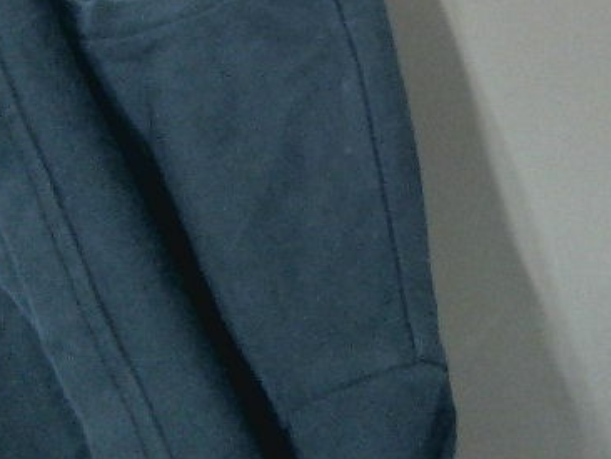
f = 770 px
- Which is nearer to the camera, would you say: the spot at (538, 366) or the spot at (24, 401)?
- the spot at (538, 366)
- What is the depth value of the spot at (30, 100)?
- 10.3 inches
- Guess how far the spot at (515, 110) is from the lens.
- 8.8 inches
